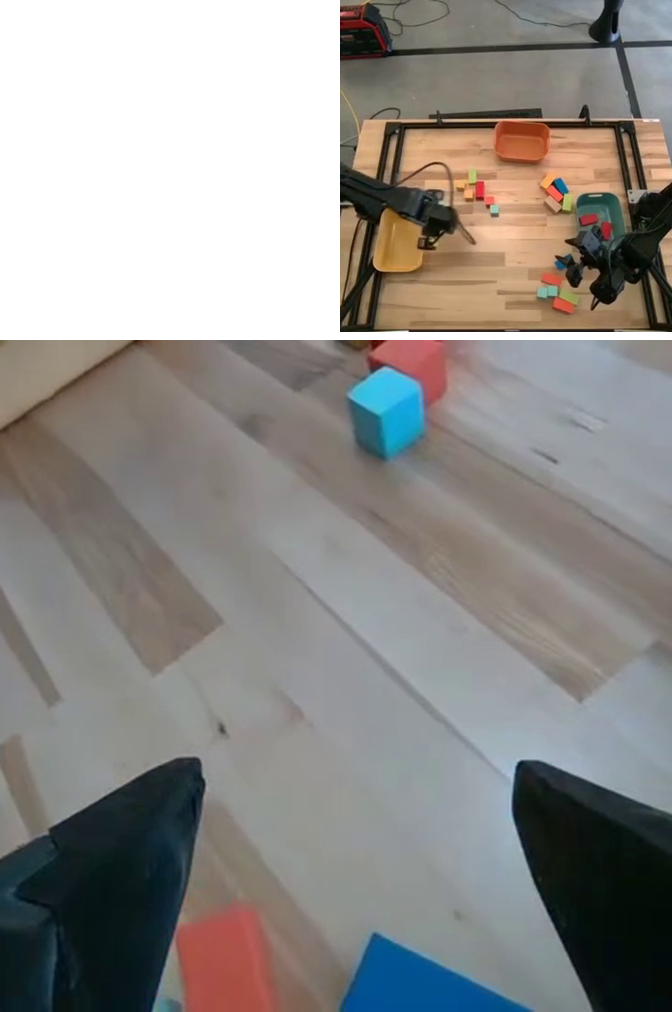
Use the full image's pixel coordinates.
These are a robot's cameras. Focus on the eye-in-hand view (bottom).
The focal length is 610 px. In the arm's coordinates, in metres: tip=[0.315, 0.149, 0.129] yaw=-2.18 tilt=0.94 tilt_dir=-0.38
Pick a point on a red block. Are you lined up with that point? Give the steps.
Red block: at (228, 957)
Where the gripper would land if lowered straight down: (437, 913)
Error right in the picture: about -0.073 m
Error up in the picture: about -0.014 m
Picture right, in the arm's axes = (cos(yaw), sin(yaw)) = (cos(-2.18), sin(-2.18)) = (-0.572, -0.820)
Picture up, in the arm's axes = (-sin(yaw), cos(yaw)) = (0.820, -0.572)
Move = error right * picture right + error up * picture up = -0.073 * (-0.572, -0.820) + (-0.014) * (0.820, -0.572) = (0.030, 0.068) m
New position = tip + move = (0.315, 0.149) + (0.030, 0.068) = (0.345, 0.217) m
Length of the move = sqrt(0.030^2 + 0.068^2) = 0.074 m
Lined up (within 0.02 m)? 0.074 >= 0.02, so no
